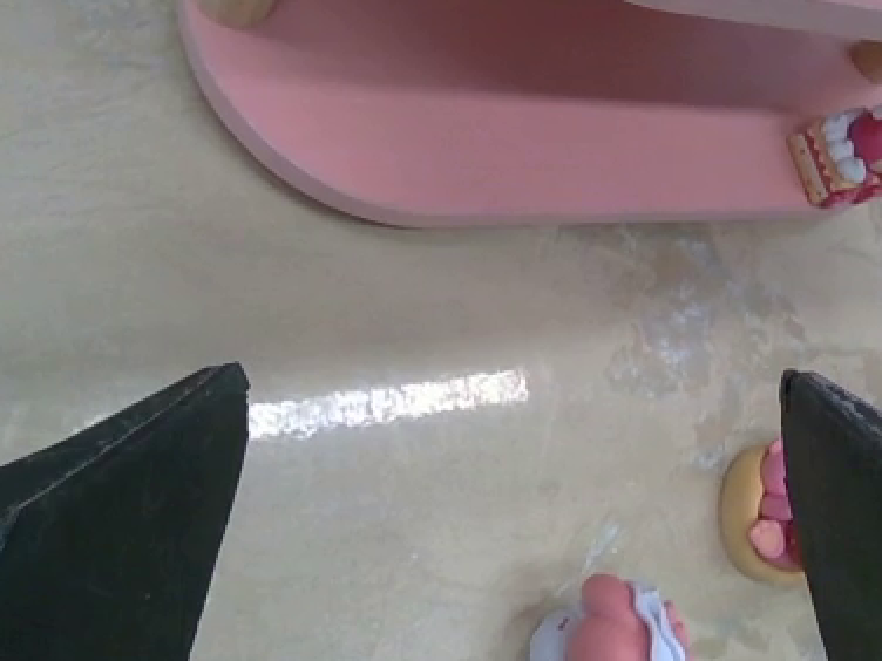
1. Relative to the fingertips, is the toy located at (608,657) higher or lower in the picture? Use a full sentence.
The toy located at (608,657) is lower in the picture.
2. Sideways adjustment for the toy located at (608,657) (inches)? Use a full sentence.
The lateral move that lines the hand up with the toy located at (608,657) is 1.0 in right.
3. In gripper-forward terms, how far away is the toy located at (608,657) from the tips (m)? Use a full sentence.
The gripper's remaining advance to be level with the toy located at (608,657) is 0.016 m.
